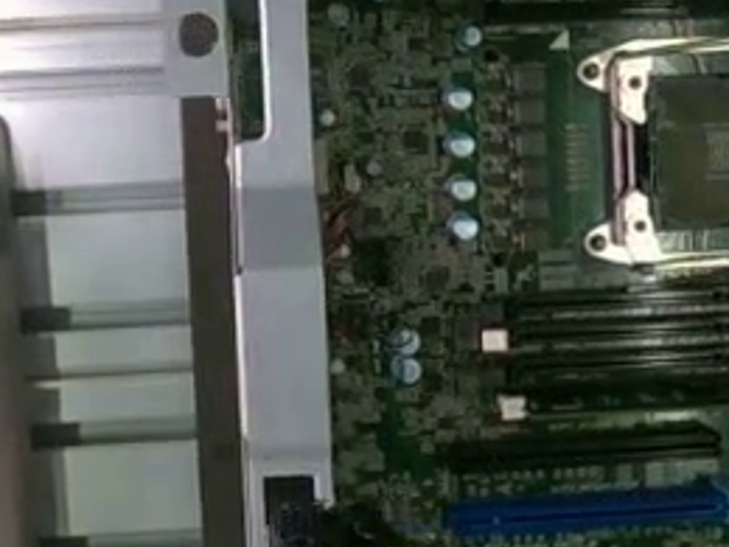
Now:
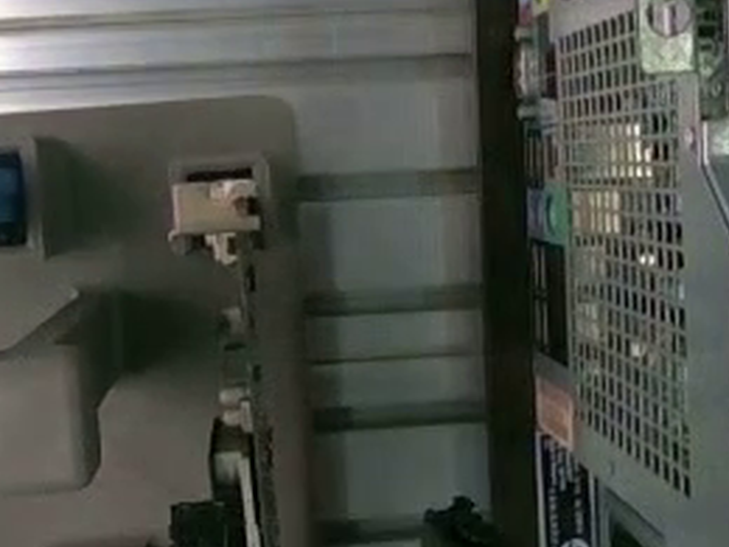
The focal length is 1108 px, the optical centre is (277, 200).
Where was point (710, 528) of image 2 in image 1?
out of view
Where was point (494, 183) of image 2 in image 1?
[200, 198]
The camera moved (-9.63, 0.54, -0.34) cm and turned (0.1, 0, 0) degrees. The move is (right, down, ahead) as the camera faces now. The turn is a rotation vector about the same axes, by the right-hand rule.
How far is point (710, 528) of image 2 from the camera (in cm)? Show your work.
In image 1: out of view, so can't triangulate
Estimated depth: about 23.0 cm
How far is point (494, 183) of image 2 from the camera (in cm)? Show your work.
In image 1: (200, 198)
Lens distortion: small
Corrected for the turn = (200, 198) rotated by (-0.1, 0, 0) degrees = (200, 200)
Parallax in x = 200 - 494 = -294 px
Pixels from centre = 200 - 277 = -77 px
Depth = (focal length * move right - pixels from centre * move ahead) / parallax = (1108 * (-9.63) - (-77) * (-0.34)) / (-294) = (-10670.04 - 26.18) / (-294) = -10696.22 / (-294) = 36.4 cm
